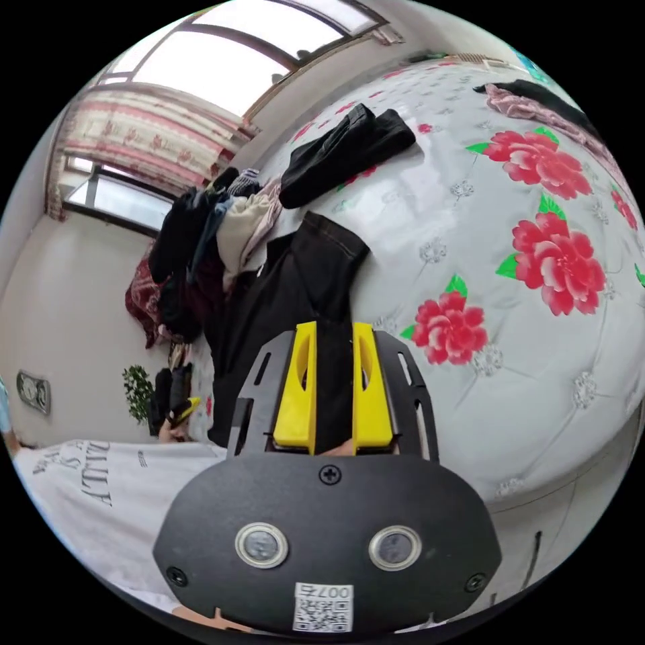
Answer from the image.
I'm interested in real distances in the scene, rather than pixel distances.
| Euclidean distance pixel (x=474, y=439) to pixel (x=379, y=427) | 18.6 centimeters |
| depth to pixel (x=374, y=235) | 30.8 centimeters |
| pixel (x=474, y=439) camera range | 14.5 centimeters |
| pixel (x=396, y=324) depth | 24.9 centimeters |
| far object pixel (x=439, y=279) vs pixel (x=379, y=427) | Pixel (x=439, y=279) |
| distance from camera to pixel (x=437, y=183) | 23.8 centimeters |
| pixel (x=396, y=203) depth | 28.9 centimeters |
